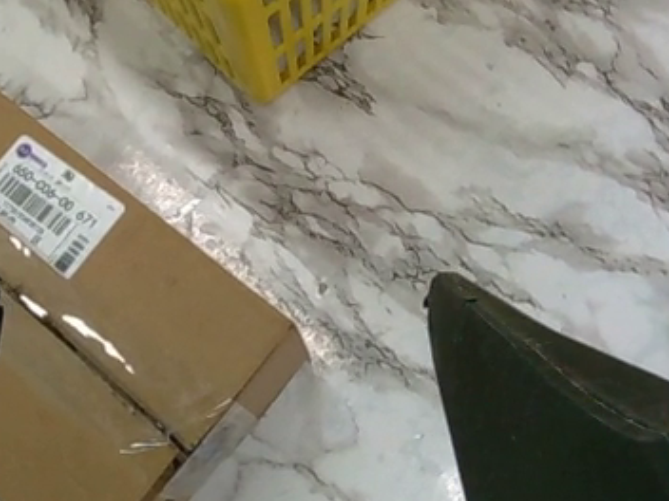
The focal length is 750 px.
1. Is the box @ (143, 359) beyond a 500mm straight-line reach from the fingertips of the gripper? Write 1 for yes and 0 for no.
0
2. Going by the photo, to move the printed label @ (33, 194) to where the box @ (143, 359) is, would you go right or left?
right
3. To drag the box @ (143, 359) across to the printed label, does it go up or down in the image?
up
